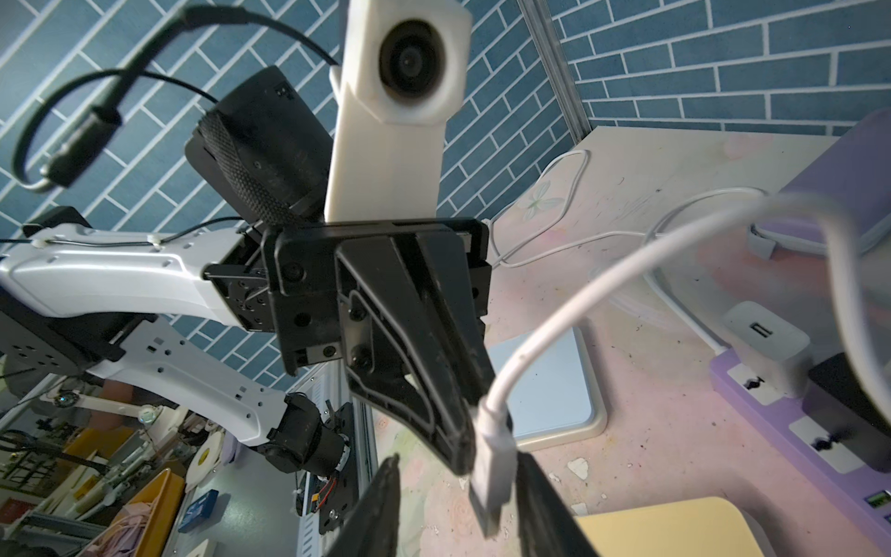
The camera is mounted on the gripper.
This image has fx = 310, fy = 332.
Report the depth value at the white charger at 771,345. -> Approximately 21.0 cm
How far are you from the purple power strip at 796,449? Measure from the fingertips. -> Approximately 27.4 cm
I'm aiming for the white charger at 771,345: left or right from here? -> Right
